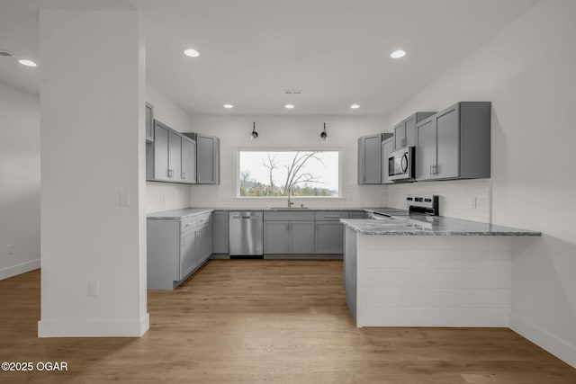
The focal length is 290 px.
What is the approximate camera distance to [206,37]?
114 inches

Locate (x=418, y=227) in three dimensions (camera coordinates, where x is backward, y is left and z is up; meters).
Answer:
(-2.70, -1.20, -0.32)

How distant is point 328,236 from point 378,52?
3138 mm

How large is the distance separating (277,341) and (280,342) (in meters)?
0.03

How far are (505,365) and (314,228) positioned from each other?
3.45m

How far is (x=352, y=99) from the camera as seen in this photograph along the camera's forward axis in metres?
4.84

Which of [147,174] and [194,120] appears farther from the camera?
[194,120]

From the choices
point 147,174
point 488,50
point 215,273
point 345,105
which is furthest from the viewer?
point 345,105

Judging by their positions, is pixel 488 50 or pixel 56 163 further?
pixel 488 50

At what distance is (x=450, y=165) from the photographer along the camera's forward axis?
10.00 feet

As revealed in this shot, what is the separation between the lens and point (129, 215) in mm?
2438

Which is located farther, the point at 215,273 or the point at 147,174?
the point at 215,273

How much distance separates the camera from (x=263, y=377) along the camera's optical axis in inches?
75.2

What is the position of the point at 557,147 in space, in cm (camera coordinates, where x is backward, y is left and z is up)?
(-221, -202, 34)

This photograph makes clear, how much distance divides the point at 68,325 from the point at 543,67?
4356 millimetres

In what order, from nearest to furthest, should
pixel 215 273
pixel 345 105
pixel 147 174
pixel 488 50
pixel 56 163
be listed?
1. pixel 56 163
2. pixel 488 50
3. pixel 147 174
4. pixel 215 273
5. pixel 345 105

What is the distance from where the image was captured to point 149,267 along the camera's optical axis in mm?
3676

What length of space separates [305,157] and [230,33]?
3.38 meters

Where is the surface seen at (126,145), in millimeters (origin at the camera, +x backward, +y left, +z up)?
(-2438, 1338, 388)

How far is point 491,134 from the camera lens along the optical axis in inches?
114

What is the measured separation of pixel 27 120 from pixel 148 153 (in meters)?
2.55

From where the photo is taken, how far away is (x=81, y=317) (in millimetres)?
2443

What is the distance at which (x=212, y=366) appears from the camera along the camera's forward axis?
6.69 feet
